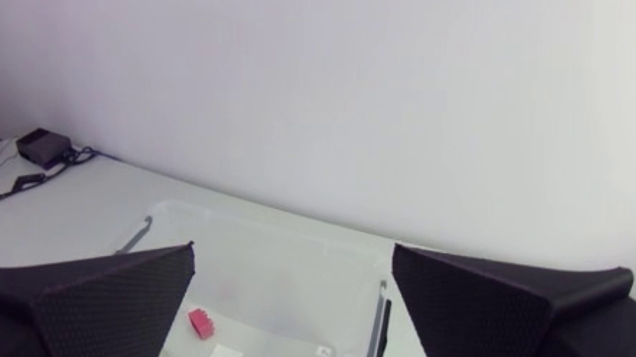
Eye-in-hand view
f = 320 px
> Give a pixel on the pink brick, and its distance along the optical axis in cm.
x=201, y=323, 38 cm
> I want to know how far pixel x=339, y=204 is from the camera.
about 60 cm
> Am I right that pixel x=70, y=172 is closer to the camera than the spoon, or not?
spoon not found
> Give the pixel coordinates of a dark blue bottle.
not found
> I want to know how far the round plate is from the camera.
no round plate in view
